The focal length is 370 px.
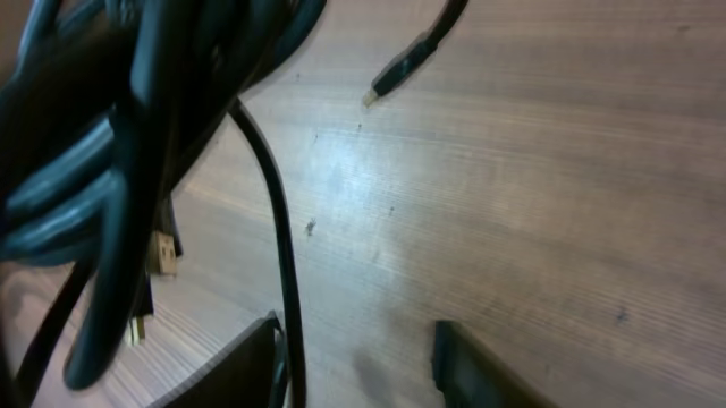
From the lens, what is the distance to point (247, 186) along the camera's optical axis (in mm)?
379

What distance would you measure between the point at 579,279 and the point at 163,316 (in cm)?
38.8

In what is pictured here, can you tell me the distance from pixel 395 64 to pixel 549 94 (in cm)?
13.4

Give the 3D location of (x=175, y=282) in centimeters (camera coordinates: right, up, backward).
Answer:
(-19.8, -8.6, -39.4)

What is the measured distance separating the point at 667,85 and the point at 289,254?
30.4 cm

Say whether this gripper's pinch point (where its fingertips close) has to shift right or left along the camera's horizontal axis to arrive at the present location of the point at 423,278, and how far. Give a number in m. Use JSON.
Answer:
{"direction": "right", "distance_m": 0.048}

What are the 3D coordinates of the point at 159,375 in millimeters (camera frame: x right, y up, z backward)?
(-204, -176, -372)

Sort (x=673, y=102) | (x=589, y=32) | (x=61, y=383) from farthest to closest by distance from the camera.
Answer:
(x=61, y=383), (x=589, y=32), (x=673, y=102)

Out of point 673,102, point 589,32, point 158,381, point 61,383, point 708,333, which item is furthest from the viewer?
point 61,383

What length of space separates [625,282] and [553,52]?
168 mm

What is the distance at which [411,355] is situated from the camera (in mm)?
264

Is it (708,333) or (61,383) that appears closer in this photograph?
(708,333)

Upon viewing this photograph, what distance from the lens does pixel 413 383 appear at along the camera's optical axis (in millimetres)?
258

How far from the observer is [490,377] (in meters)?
0.064

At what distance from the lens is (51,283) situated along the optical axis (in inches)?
20.00

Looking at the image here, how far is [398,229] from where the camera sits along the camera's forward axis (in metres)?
0.292

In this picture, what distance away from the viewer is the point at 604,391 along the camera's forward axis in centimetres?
21.0

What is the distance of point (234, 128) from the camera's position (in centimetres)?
41.1

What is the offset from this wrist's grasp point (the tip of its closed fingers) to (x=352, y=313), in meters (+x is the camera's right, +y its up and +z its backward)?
(-0.005, -0.053, -0.198)

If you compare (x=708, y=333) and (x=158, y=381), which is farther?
(x=158, y=381)

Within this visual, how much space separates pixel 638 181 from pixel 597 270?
6.1 cm

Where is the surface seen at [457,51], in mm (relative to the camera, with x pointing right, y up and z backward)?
(82, 127, -306)

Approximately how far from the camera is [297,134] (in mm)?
365

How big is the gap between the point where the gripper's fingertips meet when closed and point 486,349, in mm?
181

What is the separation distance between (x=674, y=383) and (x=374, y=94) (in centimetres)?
28.6

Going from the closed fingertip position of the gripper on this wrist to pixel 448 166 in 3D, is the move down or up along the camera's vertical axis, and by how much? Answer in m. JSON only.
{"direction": "up", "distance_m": 0.064}

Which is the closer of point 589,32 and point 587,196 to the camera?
point 587,196
